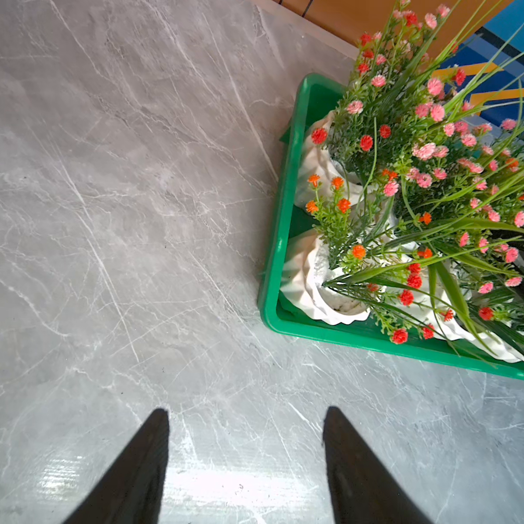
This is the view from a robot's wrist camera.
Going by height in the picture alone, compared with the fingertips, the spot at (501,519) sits lower.
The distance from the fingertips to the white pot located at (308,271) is 171 mm.
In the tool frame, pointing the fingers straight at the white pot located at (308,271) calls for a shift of 51 mm right and 37 mm down.
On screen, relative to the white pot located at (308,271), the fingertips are lower.
